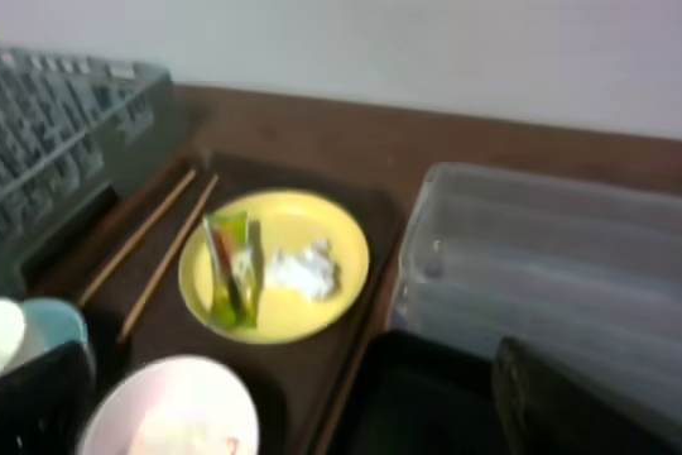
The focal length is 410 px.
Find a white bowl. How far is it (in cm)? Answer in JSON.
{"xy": [183, 393], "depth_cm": 31.8}
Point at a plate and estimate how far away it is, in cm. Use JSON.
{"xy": [299, 219], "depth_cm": 45.5}
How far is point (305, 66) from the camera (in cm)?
62.5
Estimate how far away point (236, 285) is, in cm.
38.5
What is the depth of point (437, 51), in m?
0.530
